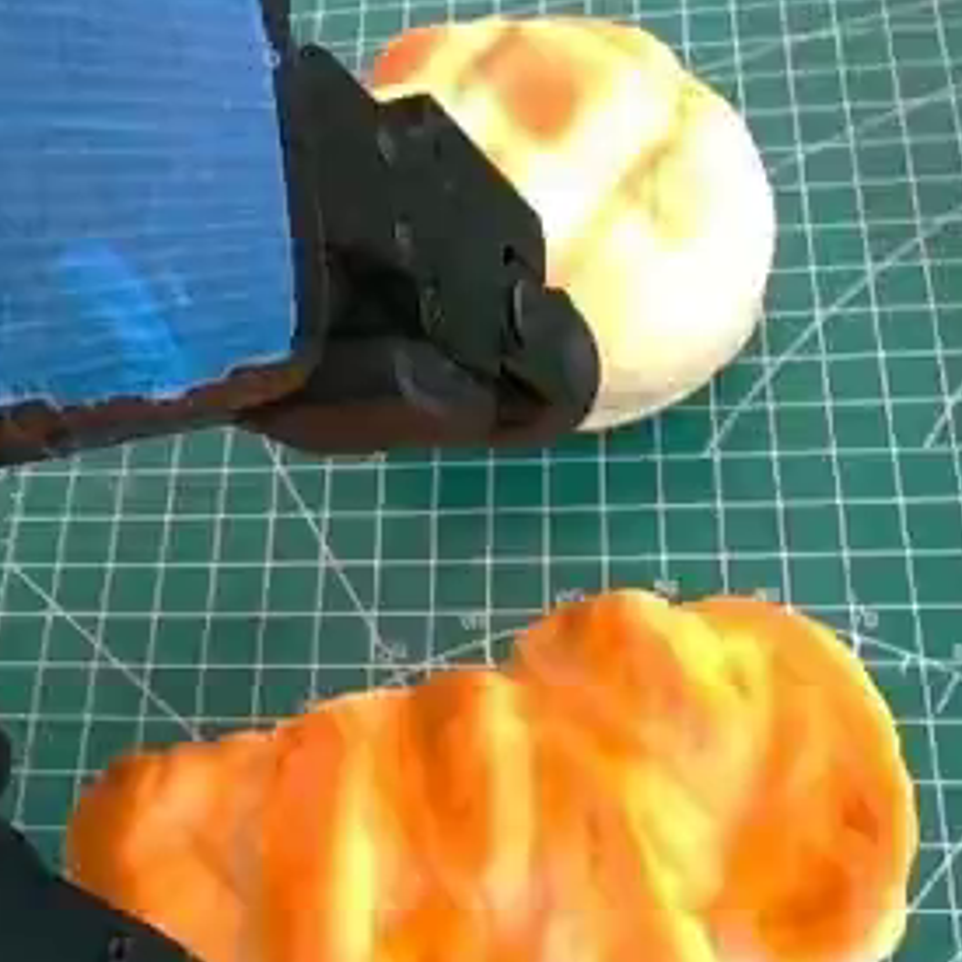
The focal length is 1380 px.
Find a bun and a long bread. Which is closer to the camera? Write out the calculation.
Bun: at (592, 208), depth ≈ 21.2 cm
Long bread: at (533, 869), depth ≈ 15.2 cm
Depths: 15.2 < 21.2
Closer: long bread
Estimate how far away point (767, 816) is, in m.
0.154
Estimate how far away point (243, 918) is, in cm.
15.7
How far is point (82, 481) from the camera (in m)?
0.256
